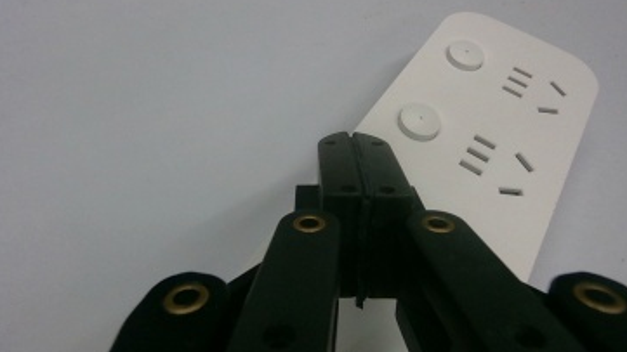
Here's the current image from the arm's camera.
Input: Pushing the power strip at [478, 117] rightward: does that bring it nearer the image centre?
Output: no
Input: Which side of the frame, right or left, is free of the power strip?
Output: left
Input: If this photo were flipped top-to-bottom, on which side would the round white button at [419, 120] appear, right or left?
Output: right
